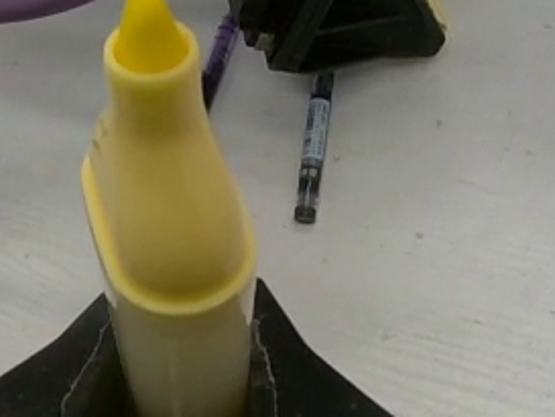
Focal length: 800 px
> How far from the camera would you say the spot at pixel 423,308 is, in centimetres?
32.9 cm
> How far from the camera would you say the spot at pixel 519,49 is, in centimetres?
36.7 cm
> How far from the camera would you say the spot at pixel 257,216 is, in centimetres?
35.8 cm
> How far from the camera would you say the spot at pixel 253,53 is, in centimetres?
39.1 cm
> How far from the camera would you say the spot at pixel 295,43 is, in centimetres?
31.6 cm
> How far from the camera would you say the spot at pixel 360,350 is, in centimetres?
32.7 cm
